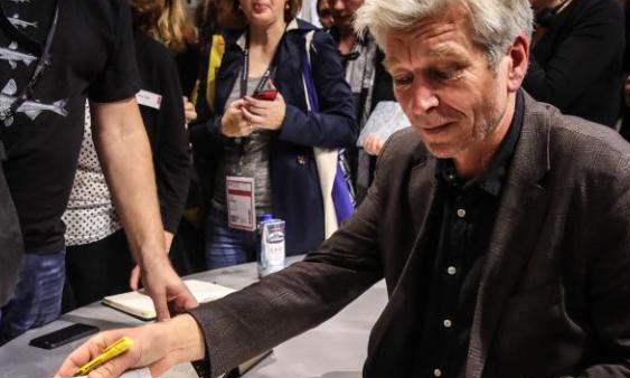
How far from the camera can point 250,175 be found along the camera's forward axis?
9.22 ft

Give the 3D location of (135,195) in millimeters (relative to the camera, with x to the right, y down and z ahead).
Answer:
(-460, 15, 1929)

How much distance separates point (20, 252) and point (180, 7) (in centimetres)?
198

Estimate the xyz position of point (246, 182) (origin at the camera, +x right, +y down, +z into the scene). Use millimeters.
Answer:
(-237, -21, 2628)

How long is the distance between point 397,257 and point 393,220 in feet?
0.24

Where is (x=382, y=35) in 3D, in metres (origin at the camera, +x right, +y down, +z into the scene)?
(0.11, -0.27, 1.36)

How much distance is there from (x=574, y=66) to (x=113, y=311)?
168 centimetres

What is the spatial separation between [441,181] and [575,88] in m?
1.35

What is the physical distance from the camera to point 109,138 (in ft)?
6.27

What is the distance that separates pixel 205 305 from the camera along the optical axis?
140cm

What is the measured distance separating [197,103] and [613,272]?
6.86 ft

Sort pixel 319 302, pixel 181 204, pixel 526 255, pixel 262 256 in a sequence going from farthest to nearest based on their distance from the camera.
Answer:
pixel 181 204, pixel 262 256, pixel 319 302, pixel 526 255

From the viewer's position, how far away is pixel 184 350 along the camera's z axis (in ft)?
4.31

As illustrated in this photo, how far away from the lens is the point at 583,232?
1.24 meters

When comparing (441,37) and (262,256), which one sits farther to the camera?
(262,256)

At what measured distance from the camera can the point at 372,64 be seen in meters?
3.36

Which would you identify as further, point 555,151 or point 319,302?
point 319,302

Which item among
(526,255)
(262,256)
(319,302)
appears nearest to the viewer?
(526,255)

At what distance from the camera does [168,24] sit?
311 cm

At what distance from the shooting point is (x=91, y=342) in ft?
3.92

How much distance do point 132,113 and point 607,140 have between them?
3.73ft

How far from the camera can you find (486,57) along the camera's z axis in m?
1.30
